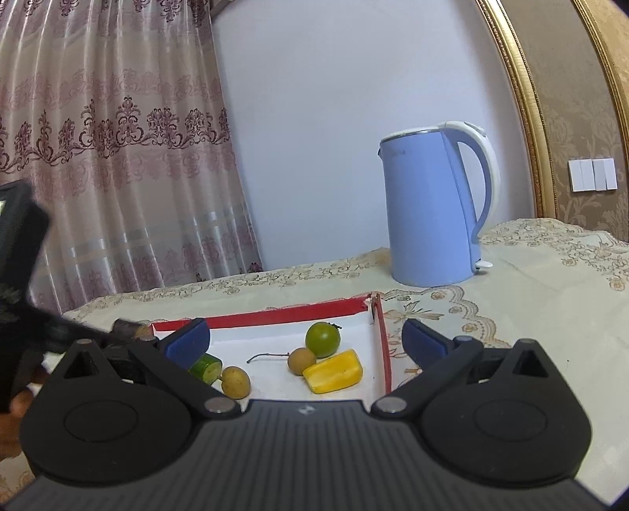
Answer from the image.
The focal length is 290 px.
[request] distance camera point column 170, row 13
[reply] ~106.4 cm
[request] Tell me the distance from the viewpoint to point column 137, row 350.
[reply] ~7.5 cm
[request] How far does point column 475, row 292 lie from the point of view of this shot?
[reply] ~33.9 cm
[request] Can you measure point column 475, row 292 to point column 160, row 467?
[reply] ~39.3 cm
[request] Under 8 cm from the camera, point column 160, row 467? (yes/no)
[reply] yes
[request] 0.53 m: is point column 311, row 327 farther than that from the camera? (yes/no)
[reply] no
